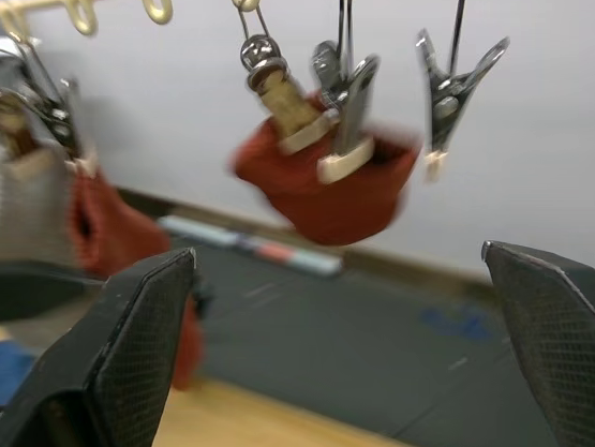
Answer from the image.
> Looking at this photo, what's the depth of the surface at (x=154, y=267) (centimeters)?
approximately 8.7 cm
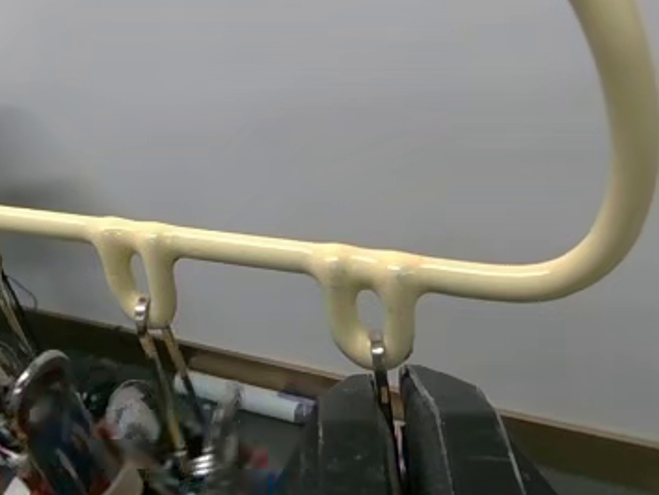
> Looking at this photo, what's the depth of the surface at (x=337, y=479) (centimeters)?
approximately 7.0 cm
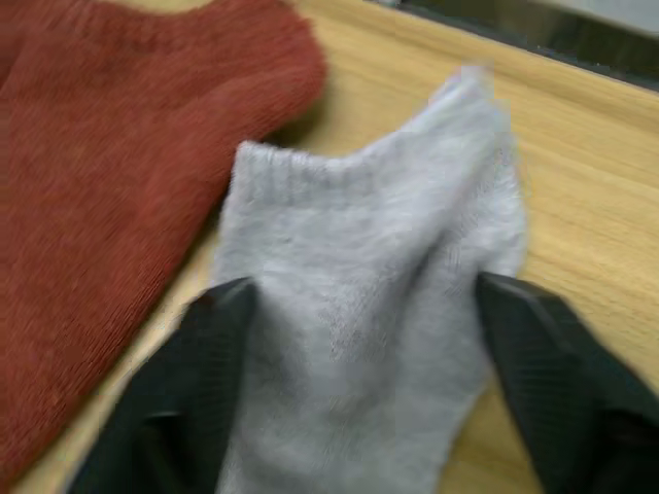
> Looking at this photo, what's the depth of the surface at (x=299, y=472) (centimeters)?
approximately 8.7 cm
